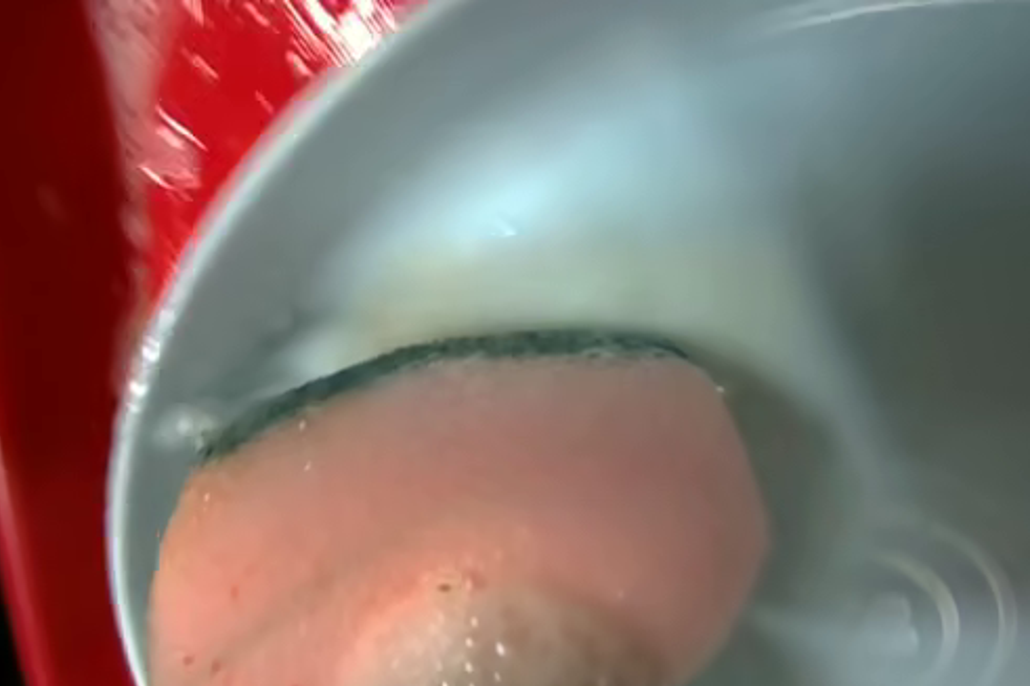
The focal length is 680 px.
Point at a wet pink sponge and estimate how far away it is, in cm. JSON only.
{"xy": [466, 544], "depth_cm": 7.2}
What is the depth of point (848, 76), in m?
0.065
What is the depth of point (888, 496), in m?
0.085
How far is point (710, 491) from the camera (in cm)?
8.0
